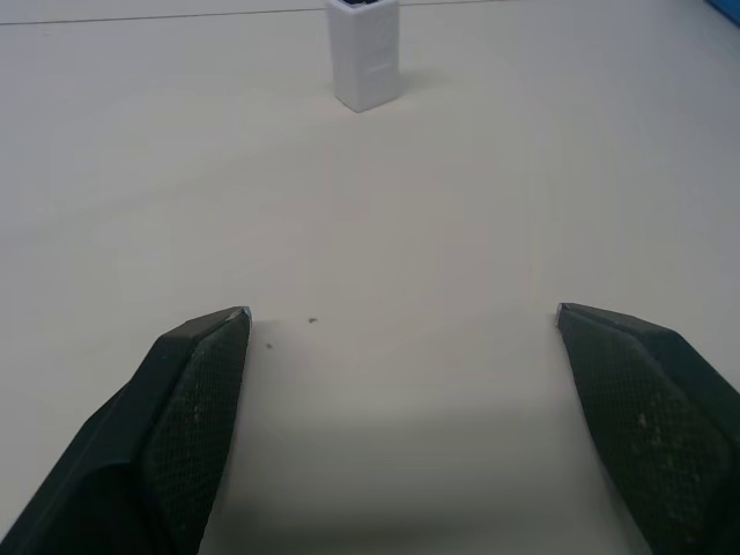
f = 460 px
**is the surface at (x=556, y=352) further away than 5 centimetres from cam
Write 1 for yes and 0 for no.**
1

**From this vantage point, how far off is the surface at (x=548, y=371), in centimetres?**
10.4 centimetres

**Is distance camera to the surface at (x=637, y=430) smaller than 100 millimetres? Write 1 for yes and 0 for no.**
1

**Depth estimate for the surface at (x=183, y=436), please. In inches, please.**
2.6 inches

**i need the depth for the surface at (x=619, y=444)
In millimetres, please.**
76 millimetres

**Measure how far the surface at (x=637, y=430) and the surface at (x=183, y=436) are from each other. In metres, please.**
0.069 metres

